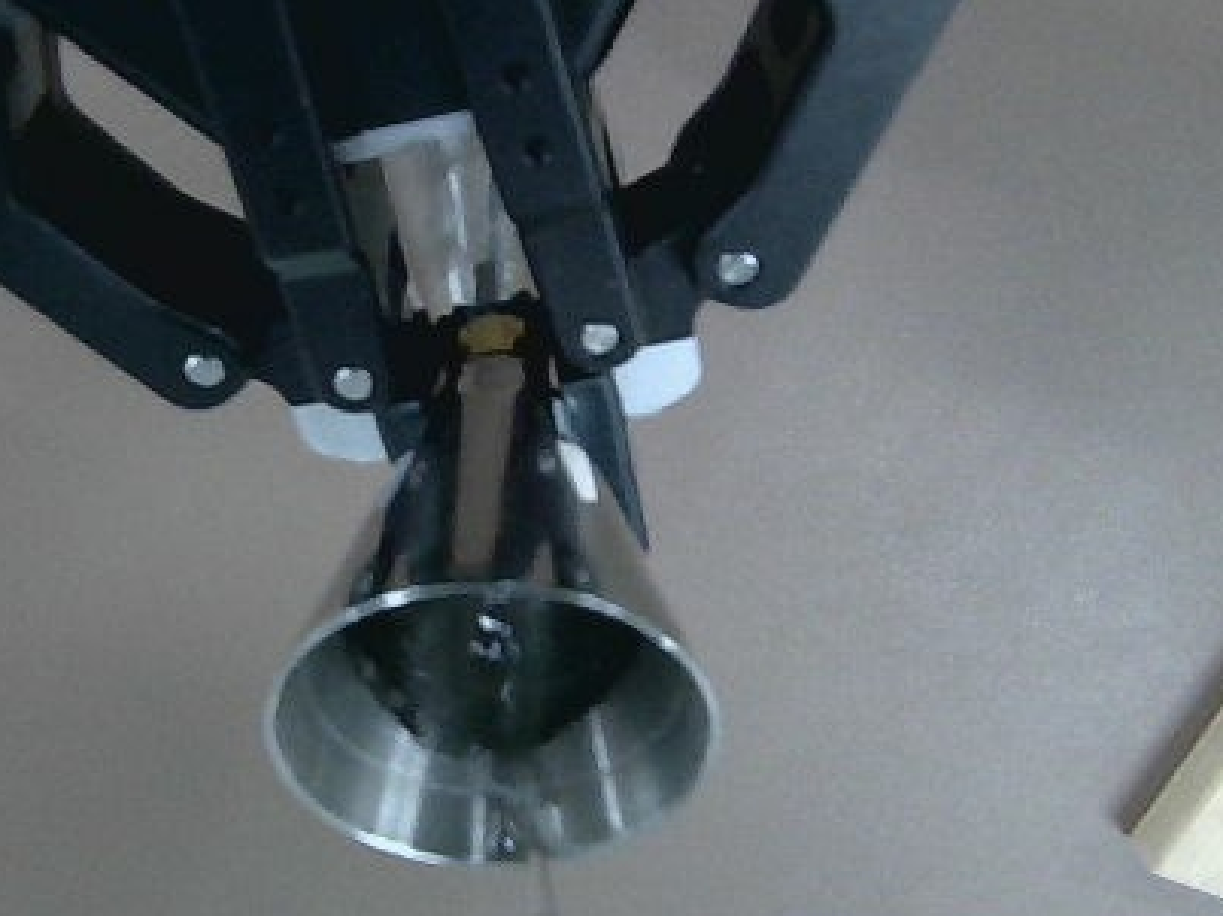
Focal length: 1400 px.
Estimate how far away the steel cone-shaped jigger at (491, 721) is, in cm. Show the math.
True span ~ 5.3 cm
Edges: (416, 857), (615, 500)
Span in the image = sqrt((615 - 416)**2 + (857 - 500)**2) = 409 px
Distance = focal length * true span / span in the image = 1400 * 5.3 / 409 = 18.1 cm
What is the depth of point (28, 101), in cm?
16.2
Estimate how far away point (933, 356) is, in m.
0.374
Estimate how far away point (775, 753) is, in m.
0.420
